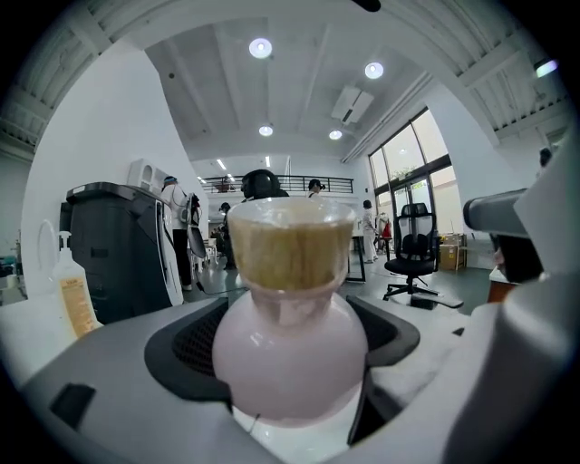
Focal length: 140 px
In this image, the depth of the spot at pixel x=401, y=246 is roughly one hundred forty-three centimetres.
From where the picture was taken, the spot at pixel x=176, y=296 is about seventy-five centimetres away.
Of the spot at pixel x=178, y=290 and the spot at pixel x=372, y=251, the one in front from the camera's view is the spot at pixel x=178, y=290.
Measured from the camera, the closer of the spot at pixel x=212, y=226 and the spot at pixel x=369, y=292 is the spot at pixel x=369, y=292.
